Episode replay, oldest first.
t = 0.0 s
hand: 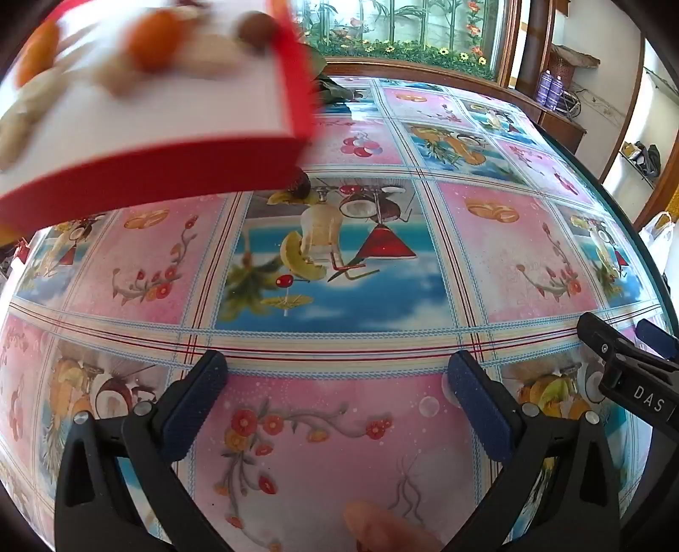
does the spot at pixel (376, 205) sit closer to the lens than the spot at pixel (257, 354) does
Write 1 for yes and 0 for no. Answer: 0
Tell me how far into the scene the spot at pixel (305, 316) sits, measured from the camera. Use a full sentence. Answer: The range from the camera to the spot at pixel (305, 316) is 126 mm.
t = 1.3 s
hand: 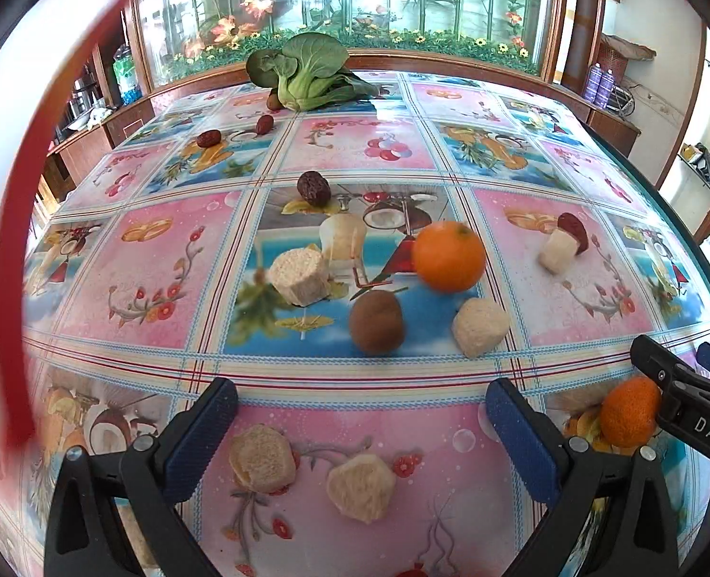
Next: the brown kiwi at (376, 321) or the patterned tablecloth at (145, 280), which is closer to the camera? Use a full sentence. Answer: Between the brown kiwi at (376, 321) and the patterned tablecloth at (145, 280), the one that comes first in depth is the brown kiwi.
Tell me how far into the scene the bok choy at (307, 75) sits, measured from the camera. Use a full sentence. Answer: The distance from the camera to the bok choy at (307, 75) is 271 mm.
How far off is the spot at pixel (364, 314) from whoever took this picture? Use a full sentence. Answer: The estimated depth of the spot at pixel (364, 314) from the camera is 115 mm.
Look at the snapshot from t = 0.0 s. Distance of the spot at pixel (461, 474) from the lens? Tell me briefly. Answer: The depth of the spot at pixel (461, 474) is 79 mm.
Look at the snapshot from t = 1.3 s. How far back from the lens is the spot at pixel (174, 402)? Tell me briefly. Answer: The spot at pixel (174, 402) sits 105 mm from the camera.
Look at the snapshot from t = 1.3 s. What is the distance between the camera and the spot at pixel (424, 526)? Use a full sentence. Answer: The image puts the spot at pixel (424, 526) at a depth of 77 mm.
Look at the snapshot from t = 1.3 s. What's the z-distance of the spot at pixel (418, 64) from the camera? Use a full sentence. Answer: The distance from the camera to the spot at pixel (418, 64) is 876 mm.
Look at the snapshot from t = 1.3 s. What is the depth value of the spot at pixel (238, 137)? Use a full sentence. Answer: Relative to the camera, the spot at pixel (238, 137) sits at a depth of 267 mm.
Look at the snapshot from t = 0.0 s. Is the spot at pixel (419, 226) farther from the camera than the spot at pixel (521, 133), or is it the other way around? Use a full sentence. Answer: Between the spot at pixel (419, 226) and the spot at pixel (521, 133), the one lying at greater depth is the spot at pixel (521, 133).
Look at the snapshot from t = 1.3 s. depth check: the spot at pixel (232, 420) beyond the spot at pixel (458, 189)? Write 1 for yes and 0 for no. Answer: 0
